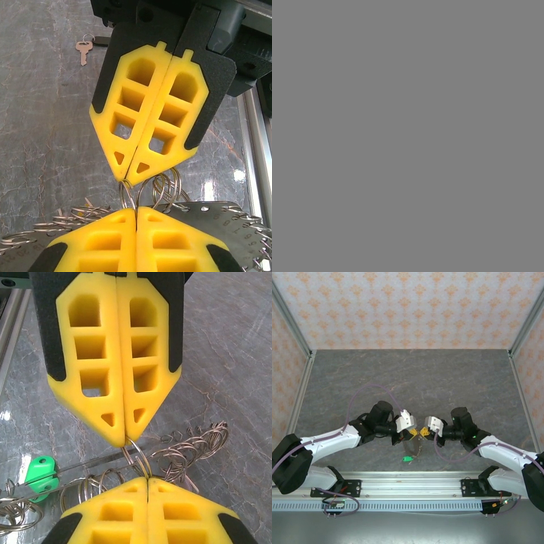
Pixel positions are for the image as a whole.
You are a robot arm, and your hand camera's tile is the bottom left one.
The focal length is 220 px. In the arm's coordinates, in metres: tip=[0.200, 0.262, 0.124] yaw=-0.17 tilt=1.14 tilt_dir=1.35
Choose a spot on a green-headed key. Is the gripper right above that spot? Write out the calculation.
Green-headed key: pixel (41, 474)
Spot straight below the gripper: (135, 535)
Gap right in the picture ≈ -0.084 m
Gap up in the picture ≈ 0.042 m
Picture right, in the arm's axes = (cos(yaw), sin(yaw)) = (cos(-0.17), sin(-0.17)) = (0.986, -0.169)
Picture up, in the arm's axes = (-sin(yaw), cos(yaw)) = (0.169, 0.986)
Move = gap right × picture right + gap up × picture up = -0.084 × (0.986, -0.169) + 0.042 × (0.169, 0.986) = (-0.076, 0.056) m
Goal = tip + move = (0.200, 0.262) + (-0.076, 0.056) = (0.124, 0.318) m
Length of the move = √((-0.076)² + 0.056²) = 0.094 m
Lined up (within 0.02 m)? 0.094 ≥ 0.02, so no
